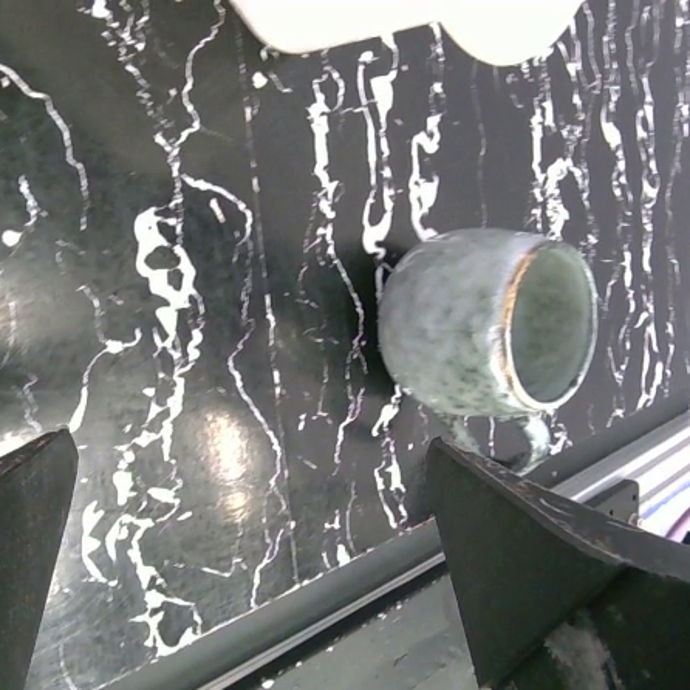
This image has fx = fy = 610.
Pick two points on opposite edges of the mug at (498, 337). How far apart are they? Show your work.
Actual size ≈ 10.8 cm
Edge pixels: (385, 286), (583, 377)
Size in pixels = √((583 − 385)² + (377 − 286)²) = 218 px
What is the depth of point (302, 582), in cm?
32.5
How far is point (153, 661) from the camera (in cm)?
27.9
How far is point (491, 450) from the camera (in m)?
0.410
